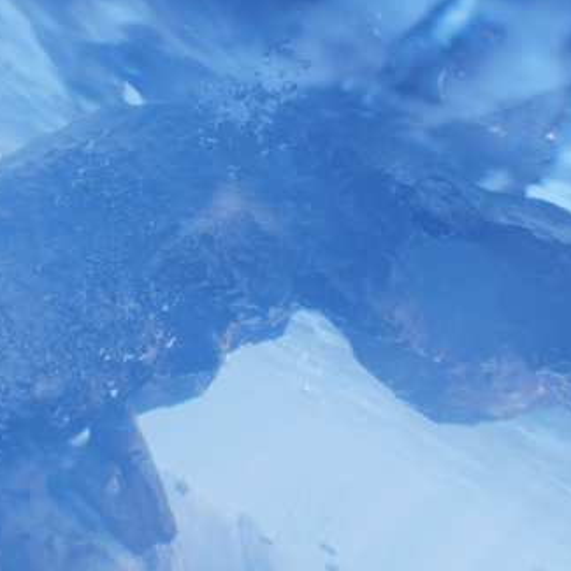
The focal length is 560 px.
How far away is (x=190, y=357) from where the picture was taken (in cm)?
1483

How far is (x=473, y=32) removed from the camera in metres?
8.33

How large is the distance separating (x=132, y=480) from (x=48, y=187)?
7964 millimetres

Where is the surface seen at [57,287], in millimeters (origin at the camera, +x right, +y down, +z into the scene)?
(-6093, 39, 14273)

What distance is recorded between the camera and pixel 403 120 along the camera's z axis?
10899mm

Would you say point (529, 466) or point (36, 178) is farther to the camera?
point (529, 466)

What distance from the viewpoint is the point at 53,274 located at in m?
14.4

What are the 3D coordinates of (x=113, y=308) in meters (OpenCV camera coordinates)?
(-4.18, 0.52, 13.22)

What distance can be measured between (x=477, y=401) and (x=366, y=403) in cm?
2524

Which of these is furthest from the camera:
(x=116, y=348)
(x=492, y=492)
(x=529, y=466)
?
(x=492, y=492)

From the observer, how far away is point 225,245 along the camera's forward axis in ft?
41.7

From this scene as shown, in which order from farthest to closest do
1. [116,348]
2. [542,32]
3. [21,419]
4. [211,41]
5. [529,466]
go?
[529,466], [116,348], [21,419], [211,41], [542,32]

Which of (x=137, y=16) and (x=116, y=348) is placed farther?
(x=116, y=348)

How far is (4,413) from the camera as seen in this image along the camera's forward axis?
1208 centimetres

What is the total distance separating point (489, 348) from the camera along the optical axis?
13.9 metres

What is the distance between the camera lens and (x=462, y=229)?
35.6ft

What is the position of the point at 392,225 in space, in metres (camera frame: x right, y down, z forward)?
(2.13, -1.33, 12.23)

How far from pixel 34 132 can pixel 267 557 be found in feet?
67.5

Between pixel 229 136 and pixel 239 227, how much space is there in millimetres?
2730

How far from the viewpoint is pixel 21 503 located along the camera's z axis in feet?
40.3

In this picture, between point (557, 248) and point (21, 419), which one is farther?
point (21, 419)

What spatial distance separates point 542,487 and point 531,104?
30588 millimetres

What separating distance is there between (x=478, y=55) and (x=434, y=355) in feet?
24.8
